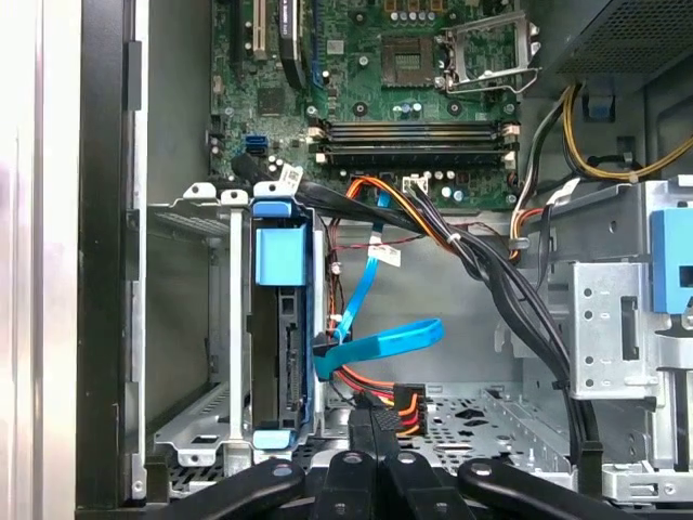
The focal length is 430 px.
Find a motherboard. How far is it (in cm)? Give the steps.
Position in the image: (328, 87)
Endpoints: (211, 106), (518, 106)
Span in the image = 518 − 211 = 307 px
Real span ≈ 24.4 cm
Distance from the camera = focal length × real span / span in the image = 430 × 24.4 / 307 = 34.2 cm
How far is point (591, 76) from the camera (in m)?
0.314
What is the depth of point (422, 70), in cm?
34.0
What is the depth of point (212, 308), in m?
0.352
